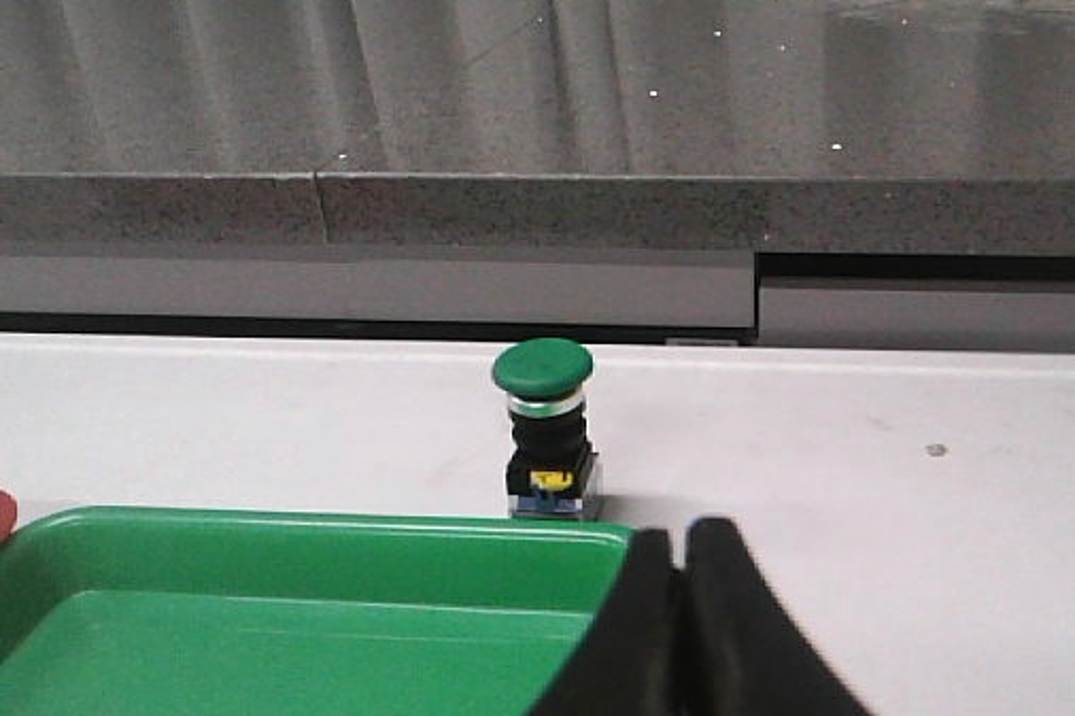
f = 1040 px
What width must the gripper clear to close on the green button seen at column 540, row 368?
Roughly 3.6 cm
